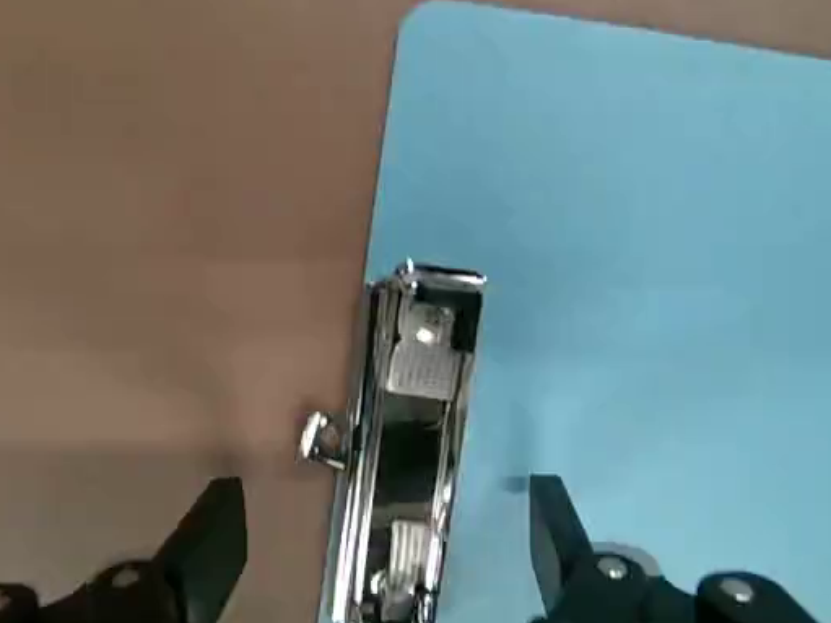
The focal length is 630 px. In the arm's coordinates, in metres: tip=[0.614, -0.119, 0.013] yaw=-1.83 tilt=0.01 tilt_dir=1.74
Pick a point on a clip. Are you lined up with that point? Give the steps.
Clip: pixel (410, 448)
Spot straight below the gripper: (392, 488)
Gap right in the image ≈ 0.004 m
Gap up in the image ≈ 0.010 m
Image right, in the arm's axes = (cos(yaw), sin(yaw)) = (cos(-1.83), sin(-1.83)) = (-0.256, -0.967)
Image up, in the arm's axes = (-sin(yaw), cos(yaw)) = (0.967, -0.256)
Move = gap right × image right + gap up × image up = 0.004 × (-0.256, -0.967) + 0.010 × (0.967, -0.256) = (0.009, -0.006) m
Goal = tip + move = (0.614, -0.119) + (0.009, -0.006) = (0.623, -0.125) m
Distance to move = √(0.009² + (-0.006)²) = 0.011 m
Lined up (within 0.02 m)? 0.011 < 0.02, so yes
